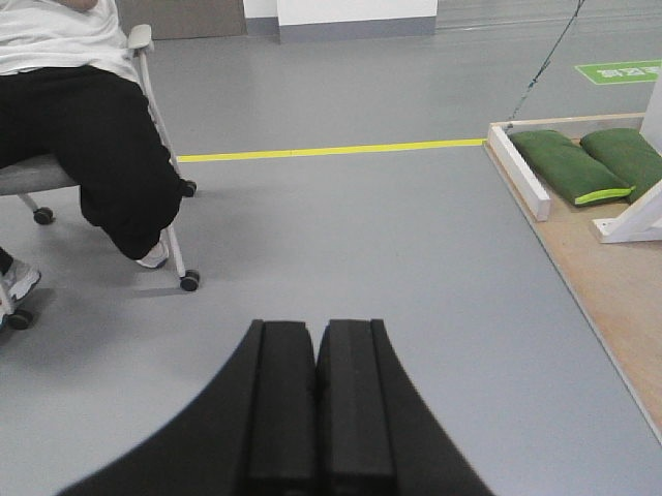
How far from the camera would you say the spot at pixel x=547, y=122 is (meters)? 1.963
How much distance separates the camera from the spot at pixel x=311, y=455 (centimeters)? 9.4
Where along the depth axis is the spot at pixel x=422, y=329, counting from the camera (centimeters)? 129.1
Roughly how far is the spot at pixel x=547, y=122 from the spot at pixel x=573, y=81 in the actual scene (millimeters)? 755
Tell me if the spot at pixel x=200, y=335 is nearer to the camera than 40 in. no
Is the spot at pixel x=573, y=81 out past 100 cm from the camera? yes
